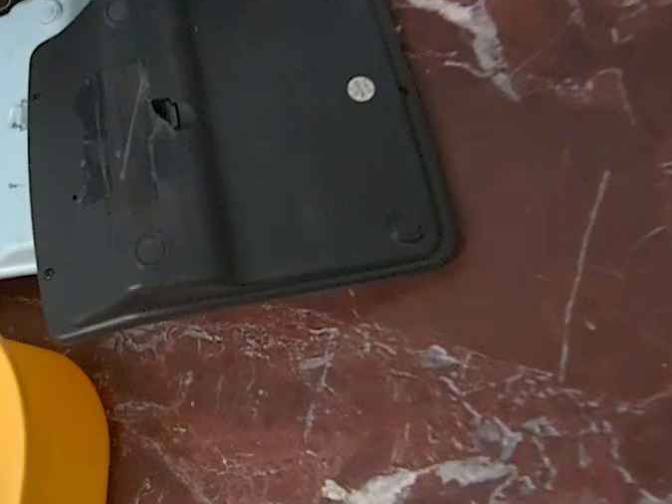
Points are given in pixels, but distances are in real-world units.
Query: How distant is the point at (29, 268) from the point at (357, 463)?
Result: ~14.5 cm
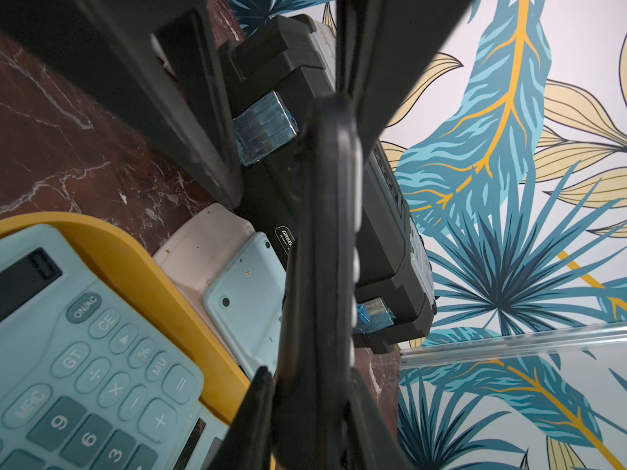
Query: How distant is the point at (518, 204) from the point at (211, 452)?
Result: ~65.8 cm
